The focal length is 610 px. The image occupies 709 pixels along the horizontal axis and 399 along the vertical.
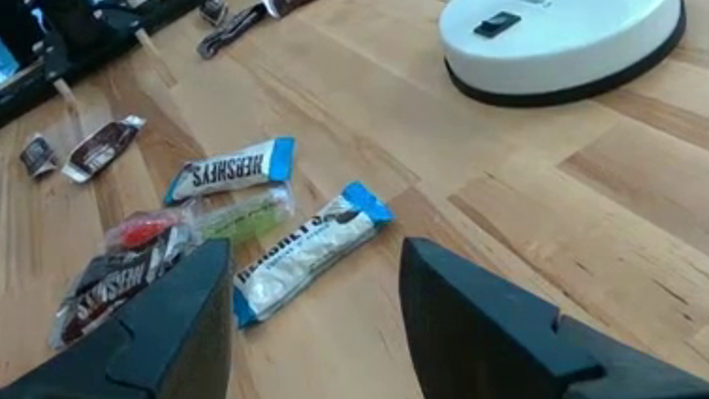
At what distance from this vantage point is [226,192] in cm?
37.9

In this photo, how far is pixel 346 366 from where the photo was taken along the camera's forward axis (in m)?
0.259

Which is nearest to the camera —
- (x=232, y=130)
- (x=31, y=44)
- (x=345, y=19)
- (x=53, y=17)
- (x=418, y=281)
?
(x=418, y=281)

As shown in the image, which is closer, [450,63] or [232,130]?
[450,63]

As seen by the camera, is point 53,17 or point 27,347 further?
point 53,17

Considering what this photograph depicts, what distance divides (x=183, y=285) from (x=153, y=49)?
1.989 ft

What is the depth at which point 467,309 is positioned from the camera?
0.082 meters

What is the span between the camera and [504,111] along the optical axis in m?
0.344

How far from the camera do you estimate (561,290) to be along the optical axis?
253mm

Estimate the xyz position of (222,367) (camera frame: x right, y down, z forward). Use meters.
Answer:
(-0.020, 0.025, 0.092)

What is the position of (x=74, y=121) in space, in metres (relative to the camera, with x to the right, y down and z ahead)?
(-0.279, -0.077, 0.569)

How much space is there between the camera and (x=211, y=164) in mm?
388

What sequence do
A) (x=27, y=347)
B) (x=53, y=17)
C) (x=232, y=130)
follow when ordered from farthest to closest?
(x=53, y=17)
(x=232, y=130)
(x=27, y=347)

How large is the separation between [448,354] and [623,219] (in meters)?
0.203

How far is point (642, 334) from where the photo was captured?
23.0 cm

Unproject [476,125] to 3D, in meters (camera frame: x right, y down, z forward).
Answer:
(0.065, -0.041, 0.345)

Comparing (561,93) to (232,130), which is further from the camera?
(232,130)

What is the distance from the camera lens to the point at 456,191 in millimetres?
313

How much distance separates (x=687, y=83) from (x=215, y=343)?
297 millimetres

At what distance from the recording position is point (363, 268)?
11.69 inches

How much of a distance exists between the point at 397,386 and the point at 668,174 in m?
0.145

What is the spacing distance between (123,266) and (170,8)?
0.448m

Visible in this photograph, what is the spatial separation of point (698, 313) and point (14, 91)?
68.9 centimetres
